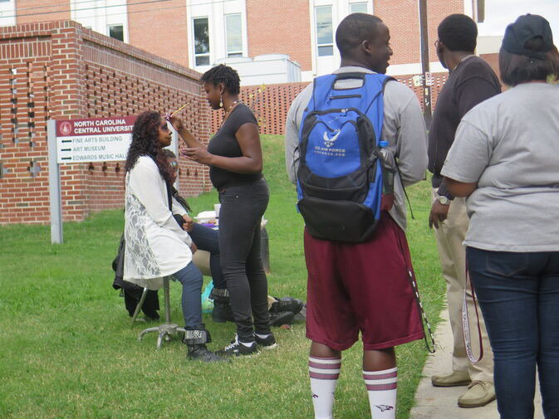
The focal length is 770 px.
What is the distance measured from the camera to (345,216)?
3322 millimetres

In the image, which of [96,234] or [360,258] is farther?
[96,234]

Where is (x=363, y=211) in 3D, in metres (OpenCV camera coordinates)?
(0.36, 0.01, 3.30)

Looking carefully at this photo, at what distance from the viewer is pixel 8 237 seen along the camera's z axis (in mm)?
11914

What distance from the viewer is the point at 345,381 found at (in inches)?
189

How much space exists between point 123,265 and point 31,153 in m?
7.42

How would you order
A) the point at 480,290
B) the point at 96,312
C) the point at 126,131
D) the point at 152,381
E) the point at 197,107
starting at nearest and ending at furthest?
1. the point at 480,290
2. the point at 152,381
3. the point at 96,312
4. the point at 126,131
5. the point at 197,107

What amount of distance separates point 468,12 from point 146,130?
30308 mm

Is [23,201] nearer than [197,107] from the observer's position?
Yes

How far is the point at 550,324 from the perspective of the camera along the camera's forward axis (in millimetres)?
3102

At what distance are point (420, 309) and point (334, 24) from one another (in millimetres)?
32897

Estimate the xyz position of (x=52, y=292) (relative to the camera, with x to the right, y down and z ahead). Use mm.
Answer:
(-2395, 877, 8109)

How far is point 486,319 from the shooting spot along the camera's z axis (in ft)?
10.6

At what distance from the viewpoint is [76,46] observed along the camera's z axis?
12.7 metres

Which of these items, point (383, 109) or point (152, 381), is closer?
point (383, 109)

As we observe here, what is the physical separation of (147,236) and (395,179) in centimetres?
274

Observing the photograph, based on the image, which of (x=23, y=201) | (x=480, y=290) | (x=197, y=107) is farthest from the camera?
(x=197, y=107)

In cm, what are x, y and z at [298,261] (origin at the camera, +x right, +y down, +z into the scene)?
(26, 71, 1044)

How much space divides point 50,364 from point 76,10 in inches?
1381

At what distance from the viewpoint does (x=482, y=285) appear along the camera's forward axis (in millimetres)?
3178

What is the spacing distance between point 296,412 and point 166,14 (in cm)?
3467

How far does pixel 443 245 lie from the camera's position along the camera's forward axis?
177 inches

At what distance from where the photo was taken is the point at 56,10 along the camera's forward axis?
37812mm
